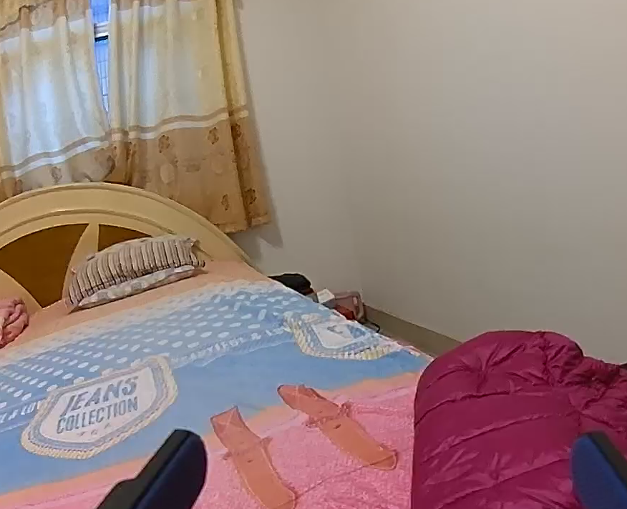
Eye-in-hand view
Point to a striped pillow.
x=131, y=270
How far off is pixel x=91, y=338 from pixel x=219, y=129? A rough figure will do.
4 feet
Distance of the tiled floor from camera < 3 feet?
I can't find the tiled floor in this picture.
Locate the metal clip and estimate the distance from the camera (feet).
I can't tell, because I don't see any metal clip.
